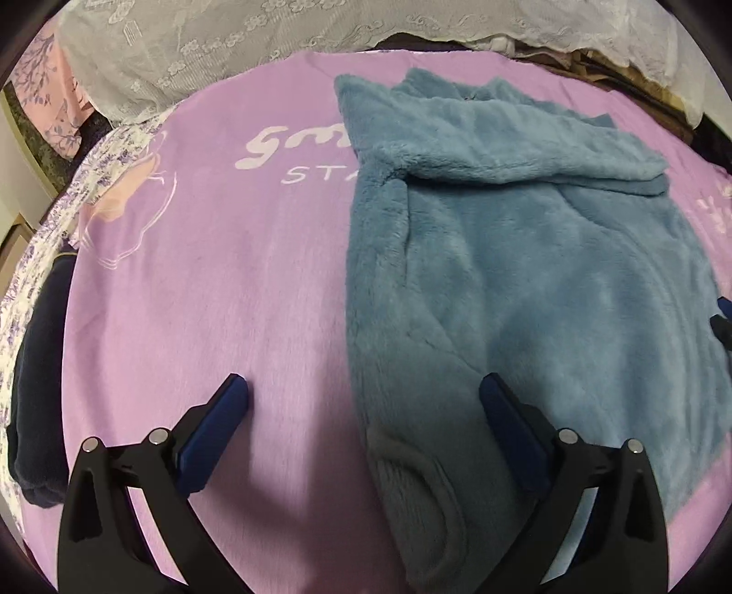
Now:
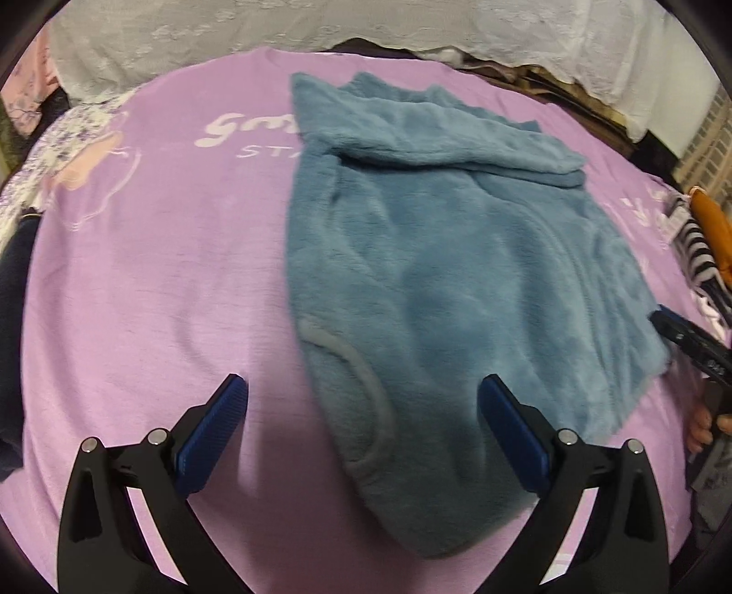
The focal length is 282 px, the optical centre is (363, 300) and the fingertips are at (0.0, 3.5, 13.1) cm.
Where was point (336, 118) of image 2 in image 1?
[394, 128]
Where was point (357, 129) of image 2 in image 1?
[422, 141]
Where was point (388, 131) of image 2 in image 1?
[459, 139]
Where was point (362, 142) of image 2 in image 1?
[431, 159]
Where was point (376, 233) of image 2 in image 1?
[458, 280]
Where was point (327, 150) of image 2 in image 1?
[390, 173]
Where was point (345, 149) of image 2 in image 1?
[412, 169]
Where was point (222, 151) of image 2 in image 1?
[265, 174]
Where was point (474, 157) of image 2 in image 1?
[562, 169]
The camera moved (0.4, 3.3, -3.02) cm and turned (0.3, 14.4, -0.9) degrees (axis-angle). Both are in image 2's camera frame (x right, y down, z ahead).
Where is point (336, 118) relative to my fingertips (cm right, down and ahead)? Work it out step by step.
Match in image 1: (394, 128)
Lens distortion: too large to triangulate
Depth ≈ 18.1 cm
Right of the camera ≈ -2.1 cm
Down from the camera ≈ -13.8 cm
From the fingertips = (right, down, depth) - fingertips = (-2.1, -13.8, 18.1) - (0.0, 3.5, 13.1) = (-2.1, -17.3, 5.0) cm
Between the fingers? no
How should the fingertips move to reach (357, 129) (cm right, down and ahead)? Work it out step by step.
Match in image 1: (422, 141)
Lens distortion: too large to triangulate
Depth ≈ 17.8 cm
Right of the camera ≈ -0.5 cm
Down from the camera ≈ -12.5 cm
From the fingertips = (right, down, depth) - fingertips = (-0.5, -12.5, 17.8) - (0.0, 3.5, 13.1) = (-0.5, -16.0, 4.7) cm
Between the fingers? no
